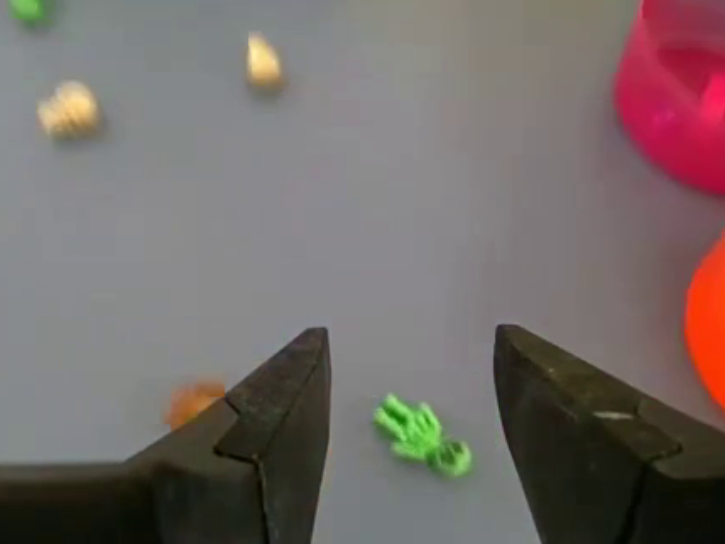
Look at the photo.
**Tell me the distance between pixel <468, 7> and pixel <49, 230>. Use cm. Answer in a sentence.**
The distance separating pixel <468, 7> and pixel <49, 230> is roughly 22.9 cm.

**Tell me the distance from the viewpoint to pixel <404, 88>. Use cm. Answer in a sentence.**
The estimated depth of pixel <404, 88> from the camera is 26.0 cm.

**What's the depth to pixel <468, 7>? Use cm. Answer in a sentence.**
In camera coordinates, pixel <468, 7> has a depth of 28.5 cm.

